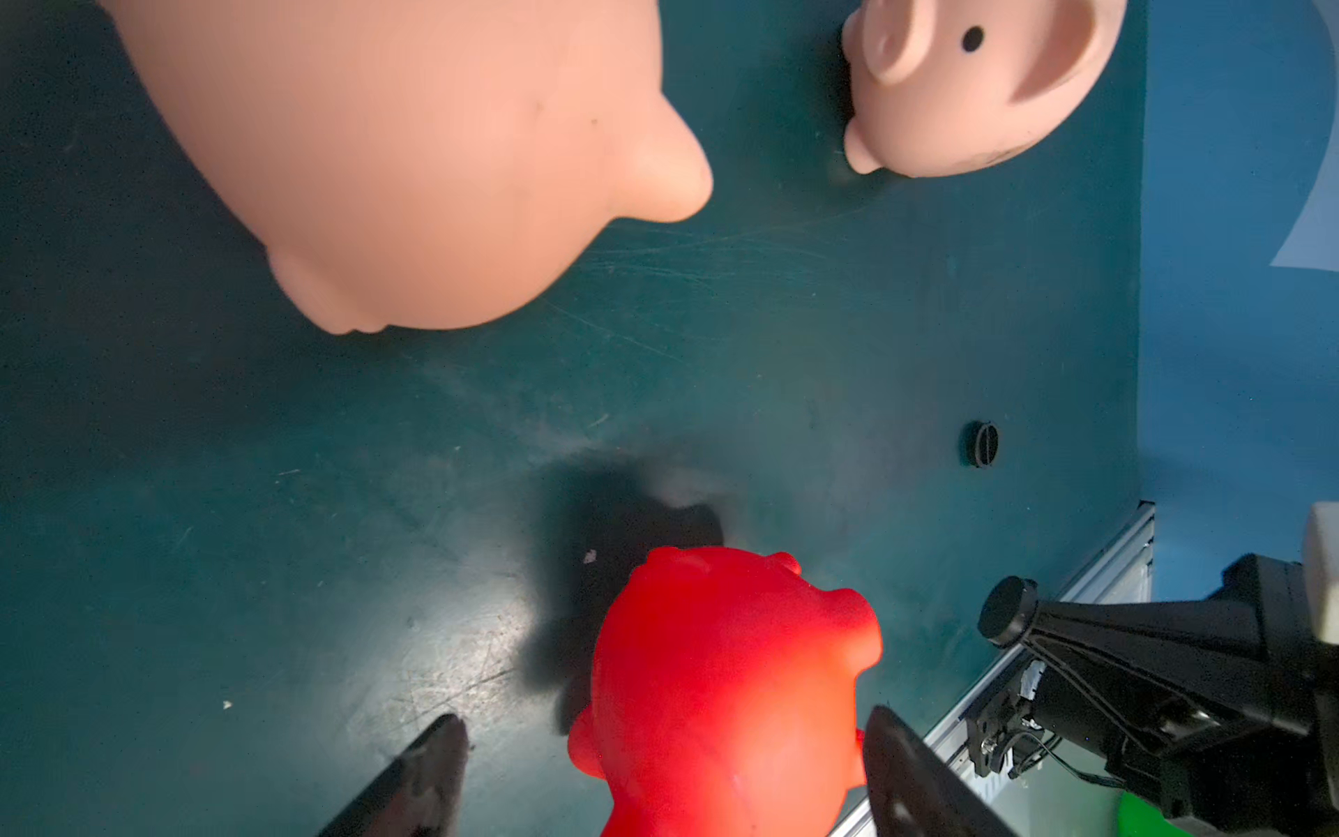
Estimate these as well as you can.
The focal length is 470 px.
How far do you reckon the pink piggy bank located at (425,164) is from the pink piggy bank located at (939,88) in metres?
0.218 m
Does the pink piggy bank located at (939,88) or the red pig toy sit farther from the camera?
the pink piggy bank
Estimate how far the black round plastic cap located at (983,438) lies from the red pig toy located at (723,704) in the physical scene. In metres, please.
0.319 m
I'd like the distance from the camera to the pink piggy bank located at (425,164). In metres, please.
0.088 m
